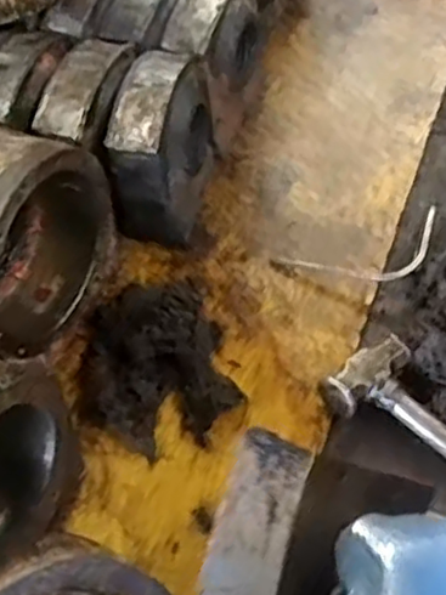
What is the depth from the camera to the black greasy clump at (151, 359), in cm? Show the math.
Opposite edges: (152, 284), (151, 461)
Actual size across the line of sight: about 19.4 cm
Apparent size = sqrt((152 - 151)^2 + (461 - 284)^2) = 177 px
Focal length: about 790 px
Distance from the camera = focal length * actual size / apparent size = 790 * 19.4 / 177 = 86.6 cm
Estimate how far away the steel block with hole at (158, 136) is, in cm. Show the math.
Opposite edges: (159, 50), (159, 243)
Actual size across the line of sight: about 22.4 cm
Apparent size = 243 - 50 = 193 px
Distance from the camera = focal length * actual size / apparent size = 790 * 22.4 / 193 = 91.7 cm
